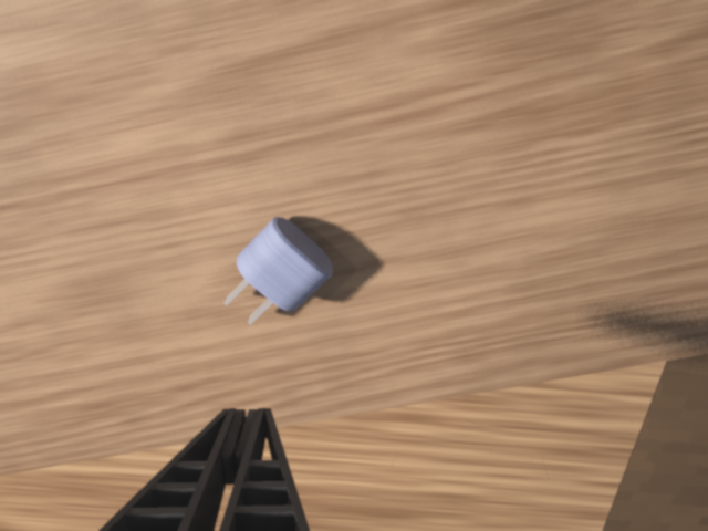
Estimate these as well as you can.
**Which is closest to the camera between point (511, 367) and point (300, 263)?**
Point (300, 263)

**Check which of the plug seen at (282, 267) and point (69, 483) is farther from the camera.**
Point (69, 483)

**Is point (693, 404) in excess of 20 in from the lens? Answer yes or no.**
Yes

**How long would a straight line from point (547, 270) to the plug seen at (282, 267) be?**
4.5 in

